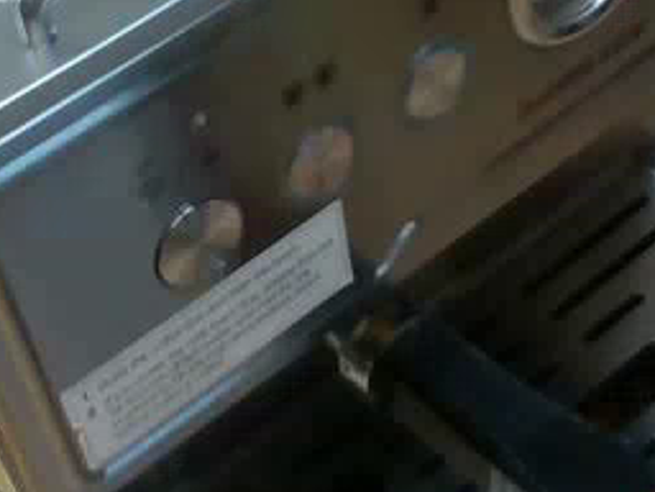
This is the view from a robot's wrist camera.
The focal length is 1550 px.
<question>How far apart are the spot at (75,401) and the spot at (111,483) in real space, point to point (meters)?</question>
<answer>0.027 m</answer>
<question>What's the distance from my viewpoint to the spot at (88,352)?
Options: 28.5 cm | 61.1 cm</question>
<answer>28.5 cm</answer>
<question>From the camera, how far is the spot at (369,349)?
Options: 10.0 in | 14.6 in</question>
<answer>14.6 in</answer>
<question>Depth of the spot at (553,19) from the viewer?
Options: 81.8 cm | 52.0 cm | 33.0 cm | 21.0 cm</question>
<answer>33.0 cm</answer>
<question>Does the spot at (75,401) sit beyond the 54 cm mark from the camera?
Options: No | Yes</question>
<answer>No</answer>
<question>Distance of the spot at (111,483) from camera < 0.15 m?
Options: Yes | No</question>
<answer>No</answer>
